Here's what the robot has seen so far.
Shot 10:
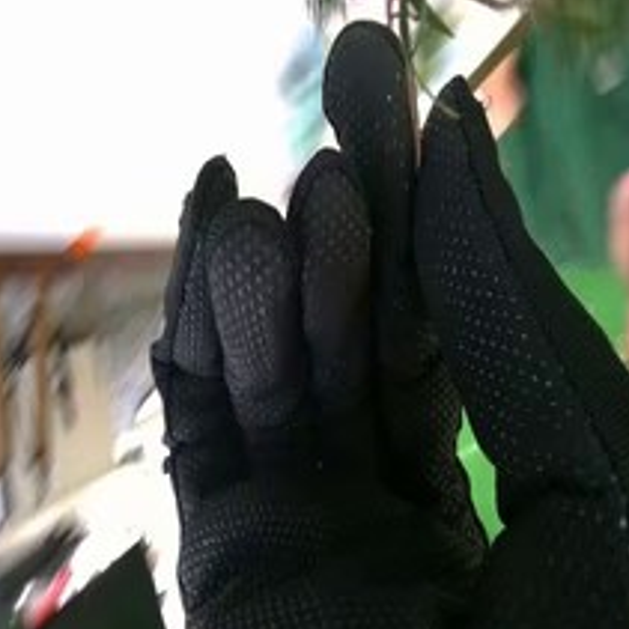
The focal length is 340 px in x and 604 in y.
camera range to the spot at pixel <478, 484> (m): 1.33
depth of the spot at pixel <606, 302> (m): 1.06
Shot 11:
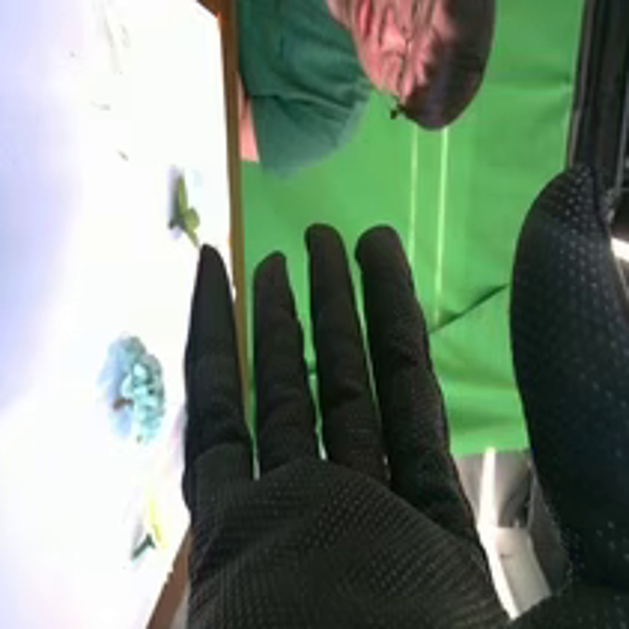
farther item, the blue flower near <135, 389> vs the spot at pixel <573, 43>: spot at pixel <573, 43>
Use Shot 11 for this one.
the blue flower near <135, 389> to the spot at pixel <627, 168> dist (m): 3.18
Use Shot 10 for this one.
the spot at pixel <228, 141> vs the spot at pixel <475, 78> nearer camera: spot at pixel <228, 141>
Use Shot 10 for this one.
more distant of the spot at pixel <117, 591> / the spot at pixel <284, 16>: spot at pixel <117, 591>
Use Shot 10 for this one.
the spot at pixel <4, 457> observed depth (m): 0.82
